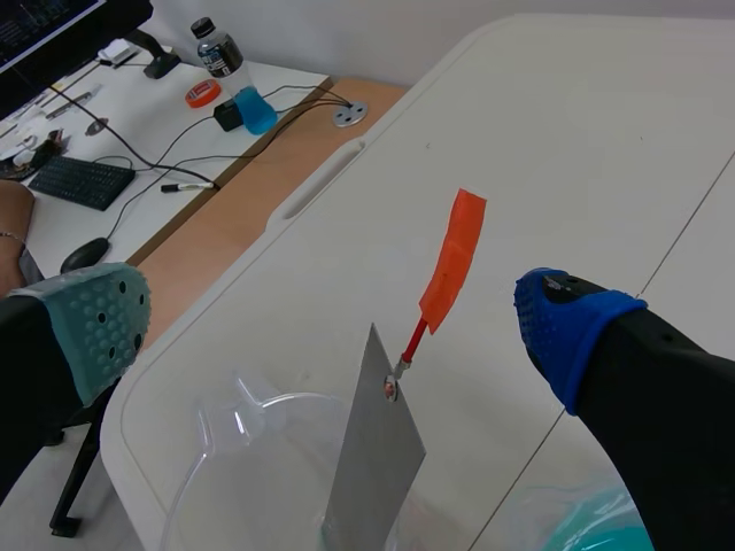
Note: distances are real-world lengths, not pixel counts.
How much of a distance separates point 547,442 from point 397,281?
0.139 metres

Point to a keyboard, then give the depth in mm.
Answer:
(79, 181), 1041 mm

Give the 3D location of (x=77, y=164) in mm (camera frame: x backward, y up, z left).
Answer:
(-1103, 269, 738)

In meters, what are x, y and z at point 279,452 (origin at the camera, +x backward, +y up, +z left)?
(-0.268, -0.108, 0.057)

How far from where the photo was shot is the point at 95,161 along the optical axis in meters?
1.119

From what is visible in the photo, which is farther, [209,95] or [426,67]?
[209,95]

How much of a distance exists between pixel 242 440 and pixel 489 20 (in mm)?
624

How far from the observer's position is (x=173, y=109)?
3.731 ft

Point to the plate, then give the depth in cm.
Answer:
(373, 458), 14.2 cm

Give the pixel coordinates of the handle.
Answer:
(454, 261)

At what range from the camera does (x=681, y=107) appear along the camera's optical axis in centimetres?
31.9

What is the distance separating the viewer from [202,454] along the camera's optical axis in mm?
286

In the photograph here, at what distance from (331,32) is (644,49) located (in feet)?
2.161

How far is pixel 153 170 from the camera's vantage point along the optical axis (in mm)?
980

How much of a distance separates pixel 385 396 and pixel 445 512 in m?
0.126

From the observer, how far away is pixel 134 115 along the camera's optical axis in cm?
121.0

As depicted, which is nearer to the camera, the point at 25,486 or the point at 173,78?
the point at 173,78

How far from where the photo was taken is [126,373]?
0.344 m

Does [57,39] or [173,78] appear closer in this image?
[57,39]

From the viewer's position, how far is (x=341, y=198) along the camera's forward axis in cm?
38.2
